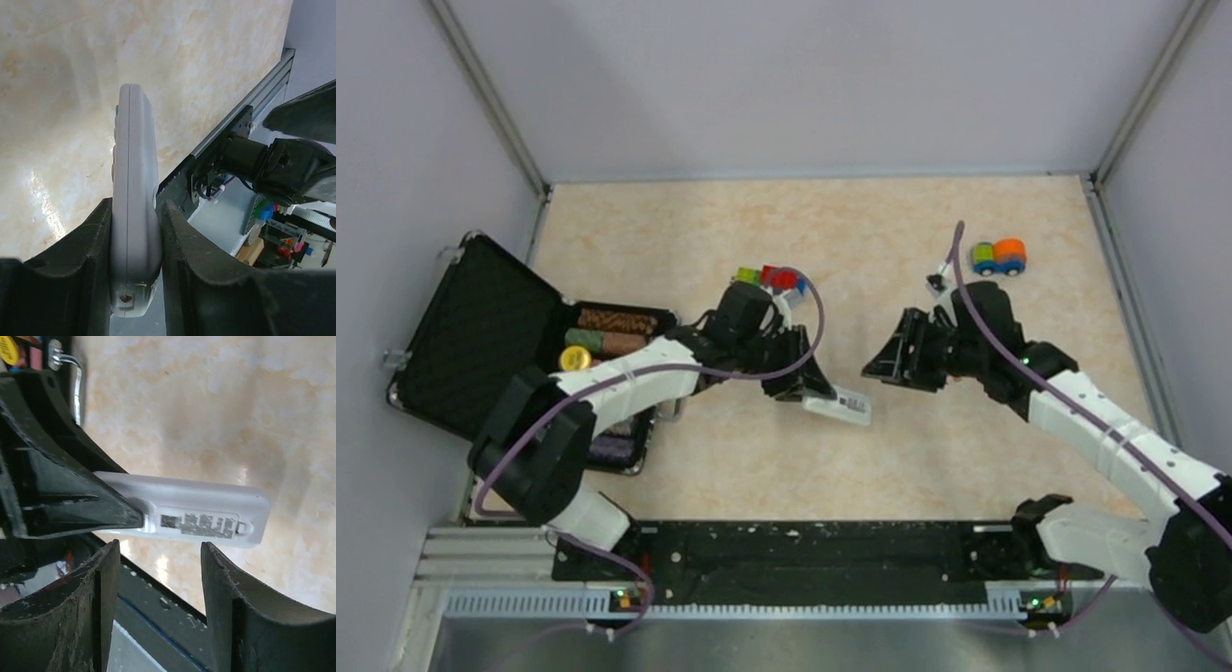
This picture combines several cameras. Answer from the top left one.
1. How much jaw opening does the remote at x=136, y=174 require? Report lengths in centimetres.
1.8 centimetres
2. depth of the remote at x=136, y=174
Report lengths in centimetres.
13.3 centimetres
